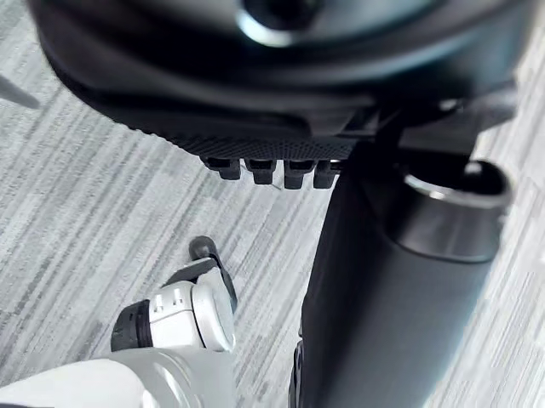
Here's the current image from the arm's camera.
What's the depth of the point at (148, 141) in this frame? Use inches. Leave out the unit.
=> 20.4
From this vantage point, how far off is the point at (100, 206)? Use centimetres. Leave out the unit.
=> 50.3
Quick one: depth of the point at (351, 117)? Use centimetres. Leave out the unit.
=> 4.6
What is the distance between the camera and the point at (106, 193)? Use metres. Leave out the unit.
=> 0.504
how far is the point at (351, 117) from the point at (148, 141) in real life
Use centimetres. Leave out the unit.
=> 56.7
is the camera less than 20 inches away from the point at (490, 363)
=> Nope
